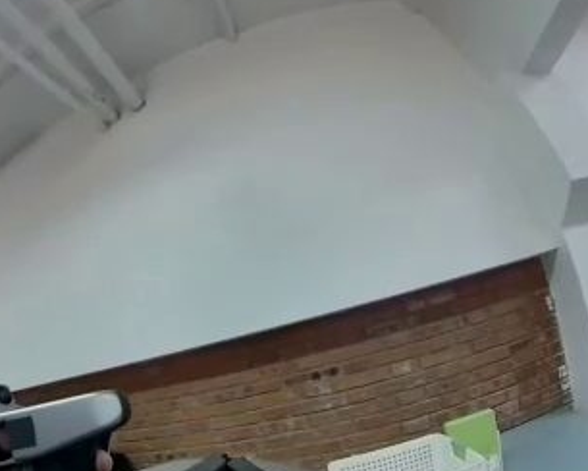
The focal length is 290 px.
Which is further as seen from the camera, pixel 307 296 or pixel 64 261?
pixel 64 261

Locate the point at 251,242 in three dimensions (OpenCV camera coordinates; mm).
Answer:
(-170, 24, 1195)

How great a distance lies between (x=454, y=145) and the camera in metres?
1.33

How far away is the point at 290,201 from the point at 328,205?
15.7cm

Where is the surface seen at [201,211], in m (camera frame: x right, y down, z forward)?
(-0.401, -0.118, 1.269)

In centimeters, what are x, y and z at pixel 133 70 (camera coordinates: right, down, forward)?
(-93.7, -111.3, 166.1)

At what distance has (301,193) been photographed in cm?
126.5

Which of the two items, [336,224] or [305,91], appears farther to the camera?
[305,91]

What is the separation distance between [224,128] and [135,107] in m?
0.62

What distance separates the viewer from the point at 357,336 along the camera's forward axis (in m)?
1.17

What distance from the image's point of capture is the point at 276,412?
1.06m

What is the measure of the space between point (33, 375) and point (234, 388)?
1.11 m

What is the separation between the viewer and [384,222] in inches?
47.17

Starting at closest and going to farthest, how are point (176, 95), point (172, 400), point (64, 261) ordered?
point (172, 400), point (64, 261), point (176, 95)

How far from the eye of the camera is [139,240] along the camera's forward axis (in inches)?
48.84

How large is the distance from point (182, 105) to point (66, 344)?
141.1 centimetres

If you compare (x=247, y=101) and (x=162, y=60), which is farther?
(x=162, y=60)

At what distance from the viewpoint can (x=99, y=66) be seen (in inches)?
49.39

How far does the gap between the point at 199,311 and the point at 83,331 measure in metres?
0.62

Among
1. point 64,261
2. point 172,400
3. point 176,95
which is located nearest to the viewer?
point 172,400

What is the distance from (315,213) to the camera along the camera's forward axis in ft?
4.03

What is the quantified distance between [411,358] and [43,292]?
1847 millimetres

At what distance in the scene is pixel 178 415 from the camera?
3.473ft
